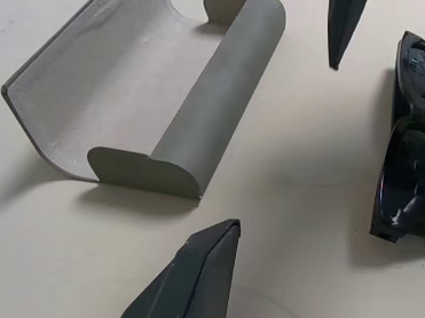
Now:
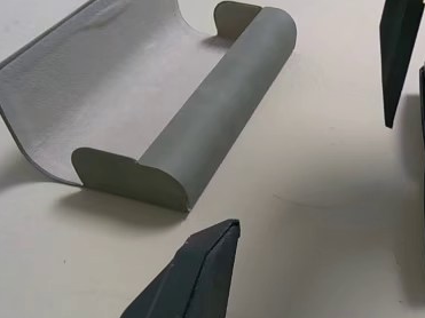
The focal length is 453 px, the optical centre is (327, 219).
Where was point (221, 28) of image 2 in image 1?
[212, 14]
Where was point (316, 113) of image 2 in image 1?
[311, 94]
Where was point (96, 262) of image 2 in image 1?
[121, 251]
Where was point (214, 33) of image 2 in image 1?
[205, 20]
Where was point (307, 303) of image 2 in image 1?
[315, 275]
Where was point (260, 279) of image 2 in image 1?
[271, 256]
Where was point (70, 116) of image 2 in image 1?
[79, 115]
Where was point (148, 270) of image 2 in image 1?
[168, 255]
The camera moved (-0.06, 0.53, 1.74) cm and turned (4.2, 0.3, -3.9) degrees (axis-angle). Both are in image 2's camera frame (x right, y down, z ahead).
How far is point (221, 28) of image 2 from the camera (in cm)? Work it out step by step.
Match in image 1: (212, 14)
Lens distortion: small
Without the rotation = (212, 14) rotated by (-4.2, -0.3, 3.9) degrees = (226, 45)
Disparity in y = 45 - 28 = 17 px
Pixels from centre = 45 - 219 = -174 px
Depth = (focal length × move down - pixels from centre × move ahead) / disparity = (453 × 0.53 - (-174) × 1.74) / 17 = (240.09 - (-302.76)) / 17 = 542.85 / 17 = 31.9 cm
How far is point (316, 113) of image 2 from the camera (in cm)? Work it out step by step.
Match in image 1: (311, 94)
Lens distortion: small
Without the rotation = (311, 94) rotated by (-4.2, -0.3, 3.9) degrees = (316, 128)
Disparity in y = 128 - 113 = 15 px
Pixels from centre = 128 - 219 = -91 px
Depth = (focal length × move down - pixels from centre × move ahead) / disparity = (453 × 0.53 - (-91) × 1.74) / 15 = (240.09 - (-158.34)) / 15 = 398.43 / 15 = 26.6 cm
